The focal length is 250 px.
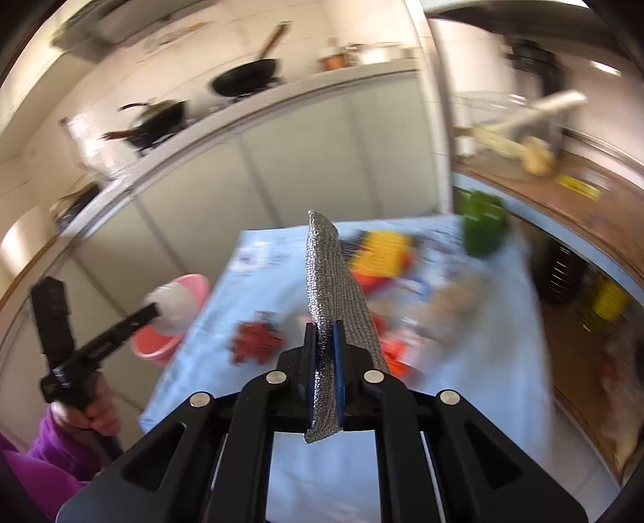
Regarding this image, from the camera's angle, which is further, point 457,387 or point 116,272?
point 116,272

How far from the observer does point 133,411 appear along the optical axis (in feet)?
1.853

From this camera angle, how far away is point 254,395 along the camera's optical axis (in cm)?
6.9

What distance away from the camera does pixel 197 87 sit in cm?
89.7

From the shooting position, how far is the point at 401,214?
3.470ft

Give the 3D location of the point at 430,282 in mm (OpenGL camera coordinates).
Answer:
(142, -22, -305)

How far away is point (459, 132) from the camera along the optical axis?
39.4 cm

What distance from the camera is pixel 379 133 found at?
82.1 centimetres

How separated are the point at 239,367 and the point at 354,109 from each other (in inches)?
33.12

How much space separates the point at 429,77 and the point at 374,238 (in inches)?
34.19

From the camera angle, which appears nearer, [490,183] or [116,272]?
[490,183]

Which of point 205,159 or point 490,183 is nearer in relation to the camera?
point 490,183

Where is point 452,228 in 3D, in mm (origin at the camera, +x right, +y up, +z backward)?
(201, 58, -345)

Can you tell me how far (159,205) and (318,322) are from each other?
0.800 meters

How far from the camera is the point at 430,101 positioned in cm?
79.3

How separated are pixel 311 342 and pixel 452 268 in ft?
0.885

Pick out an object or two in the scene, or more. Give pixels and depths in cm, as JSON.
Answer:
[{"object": "dark red scrap", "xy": [258, 342], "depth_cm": 28.0}, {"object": "silver foil pouch", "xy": [326, 274], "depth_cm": 13.6}, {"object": "bin", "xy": [157, 342], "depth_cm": 45.6}]

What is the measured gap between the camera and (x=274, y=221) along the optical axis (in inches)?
33.97
